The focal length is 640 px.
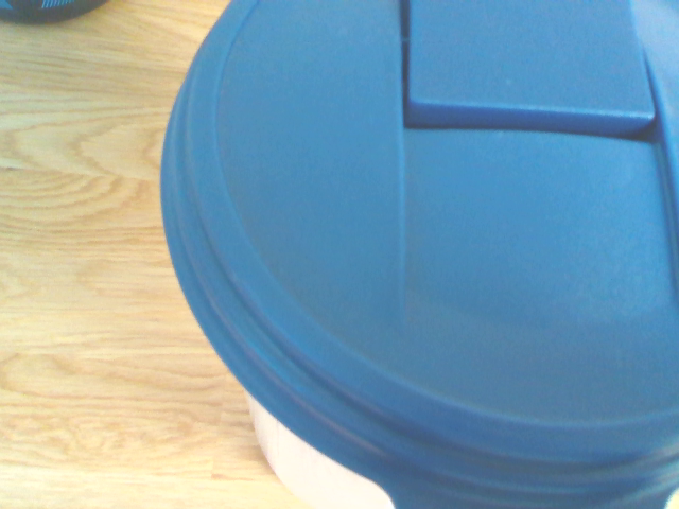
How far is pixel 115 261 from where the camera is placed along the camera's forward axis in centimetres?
33.2

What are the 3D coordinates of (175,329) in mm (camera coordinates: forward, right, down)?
(318, -82, 40)

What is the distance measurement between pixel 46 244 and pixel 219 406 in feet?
0.409

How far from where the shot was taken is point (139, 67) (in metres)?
0.388

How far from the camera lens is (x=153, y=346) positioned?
314 mm

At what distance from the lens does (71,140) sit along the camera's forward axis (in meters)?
0.362

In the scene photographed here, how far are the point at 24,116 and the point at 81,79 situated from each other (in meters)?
0.039

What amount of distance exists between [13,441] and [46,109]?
18.5 cm

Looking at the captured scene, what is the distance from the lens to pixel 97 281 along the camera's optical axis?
32.7 centimetres

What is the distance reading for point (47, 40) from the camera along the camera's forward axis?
391 millimetres

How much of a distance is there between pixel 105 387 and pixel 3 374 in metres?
0.047

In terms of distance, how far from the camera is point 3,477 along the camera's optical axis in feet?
0.929

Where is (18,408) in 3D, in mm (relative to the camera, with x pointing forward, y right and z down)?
(296, -147, 73)

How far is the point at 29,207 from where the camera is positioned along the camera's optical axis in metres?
0.341

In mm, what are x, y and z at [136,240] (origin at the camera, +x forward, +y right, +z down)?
(338, -107, -5)

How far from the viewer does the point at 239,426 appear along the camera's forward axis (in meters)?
0.300

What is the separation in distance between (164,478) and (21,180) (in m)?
0.177

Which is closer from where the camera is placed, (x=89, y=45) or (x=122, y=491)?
(x=122, y=491)

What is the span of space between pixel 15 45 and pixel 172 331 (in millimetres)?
209
